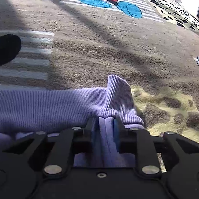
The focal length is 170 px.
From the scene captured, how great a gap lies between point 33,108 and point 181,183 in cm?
14.1

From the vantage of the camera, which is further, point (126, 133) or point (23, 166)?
point (126, 133)

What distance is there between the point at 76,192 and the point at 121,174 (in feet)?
0.06

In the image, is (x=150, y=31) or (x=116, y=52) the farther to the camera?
(x=150, y=31)

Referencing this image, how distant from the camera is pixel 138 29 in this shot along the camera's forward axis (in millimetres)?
333

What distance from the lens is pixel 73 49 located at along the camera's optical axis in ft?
0.76

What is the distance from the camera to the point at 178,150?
0.07 metres

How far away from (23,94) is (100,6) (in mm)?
326

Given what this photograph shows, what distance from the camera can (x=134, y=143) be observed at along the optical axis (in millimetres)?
91

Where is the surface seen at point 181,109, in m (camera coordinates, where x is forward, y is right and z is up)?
(0.222, 0.122, -0.017)

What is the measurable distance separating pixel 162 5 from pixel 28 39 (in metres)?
0.56

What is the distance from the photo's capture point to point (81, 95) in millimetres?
177

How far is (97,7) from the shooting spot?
361mm

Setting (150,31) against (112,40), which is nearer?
(112,40)

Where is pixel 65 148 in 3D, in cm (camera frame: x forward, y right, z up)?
(7.9, -1.7, -2.5)

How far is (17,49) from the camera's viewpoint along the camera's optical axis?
0.669ft

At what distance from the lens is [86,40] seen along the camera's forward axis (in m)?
0.25
